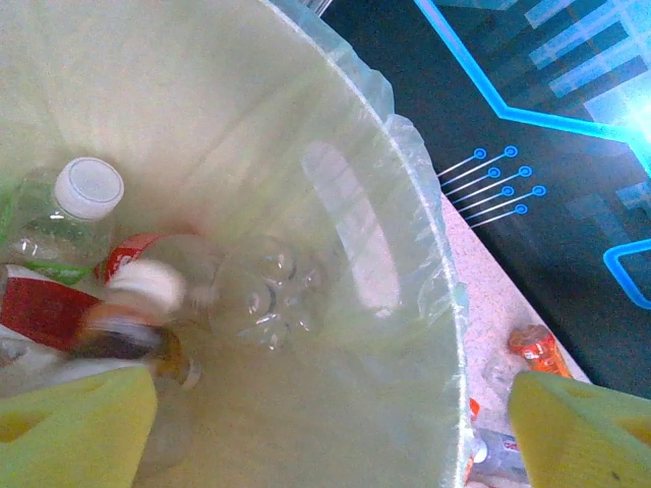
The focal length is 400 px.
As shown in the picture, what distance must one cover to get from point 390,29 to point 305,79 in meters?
0.444

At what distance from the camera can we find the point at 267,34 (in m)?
0.155

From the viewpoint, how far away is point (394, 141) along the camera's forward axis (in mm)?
161

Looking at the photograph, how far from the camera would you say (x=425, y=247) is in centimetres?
16.2

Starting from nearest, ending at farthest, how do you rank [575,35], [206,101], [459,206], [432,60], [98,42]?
[98,42], [206,101], [575,35], [432,60], [459,206]

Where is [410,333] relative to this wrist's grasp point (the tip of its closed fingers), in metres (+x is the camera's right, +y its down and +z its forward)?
(0.034, 0.004, 0.072)

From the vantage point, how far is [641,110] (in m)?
0.443

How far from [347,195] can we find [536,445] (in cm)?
12.6

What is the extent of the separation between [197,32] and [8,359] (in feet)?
0.642

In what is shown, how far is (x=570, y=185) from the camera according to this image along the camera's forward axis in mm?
543

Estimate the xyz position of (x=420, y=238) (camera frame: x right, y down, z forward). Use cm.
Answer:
(3.9, -0.2, 16.3)

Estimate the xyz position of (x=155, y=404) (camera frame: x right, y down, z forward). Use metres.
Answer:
(-0.042, 0.039, 0.096)

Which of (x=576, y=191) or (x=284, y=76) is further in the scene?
(x=576, y=191)

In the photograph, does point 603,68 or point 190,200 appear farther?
point 603,68

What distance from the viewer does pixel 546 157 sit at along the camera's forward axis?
534 mm

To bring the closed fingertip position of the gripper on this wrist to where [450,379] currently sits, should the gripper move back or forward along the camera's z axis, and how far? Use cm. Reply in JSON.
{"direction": "forward", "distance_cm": 5.6}

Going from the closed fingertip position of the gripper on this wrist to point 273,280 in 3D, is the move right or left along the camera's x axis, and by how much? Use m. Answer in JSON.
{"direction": "left", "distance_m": 0.031}

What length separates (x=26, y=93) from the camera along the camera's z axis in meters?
0.174

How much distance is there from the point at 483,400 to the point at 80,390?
1.997ft

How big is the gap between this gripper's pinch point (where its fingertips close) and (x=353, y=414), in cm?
9.7

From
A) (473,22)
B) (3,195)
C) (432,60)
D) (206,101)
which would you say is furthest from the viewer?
(432,60)

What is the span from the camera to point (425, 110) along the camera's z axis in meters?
0.587

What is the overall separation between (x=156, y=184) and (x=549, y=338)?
0.603 metres

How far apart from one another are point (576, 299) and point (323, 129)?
0.662 m

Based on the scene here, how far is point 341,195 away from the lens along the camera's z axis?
0.613 ft

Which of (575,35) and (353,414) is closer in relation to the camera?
(353,414)

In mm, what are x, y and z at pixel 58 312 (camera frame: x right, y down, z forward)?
(-155, 40, 227)
